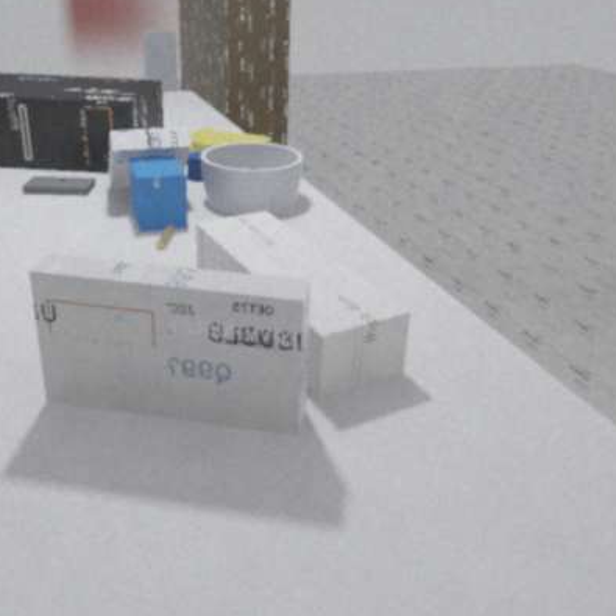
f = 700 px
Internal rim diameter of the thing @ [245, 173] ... 9.1 centimeters
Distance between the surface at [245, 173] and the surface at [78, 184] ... 18.4 centimeters
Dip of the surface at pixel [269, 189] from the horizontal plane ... 85°
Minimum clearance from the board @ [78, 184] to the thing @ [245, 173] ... 11.7 centimeters
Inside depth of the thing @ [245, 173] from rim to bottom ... 4.3 centimeters
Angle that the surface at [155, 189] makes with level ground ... 90°
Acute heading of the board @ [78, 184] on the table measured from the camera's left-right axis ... 1°
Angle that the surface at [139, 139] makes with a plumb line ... 41°
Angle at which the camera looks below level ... 28°
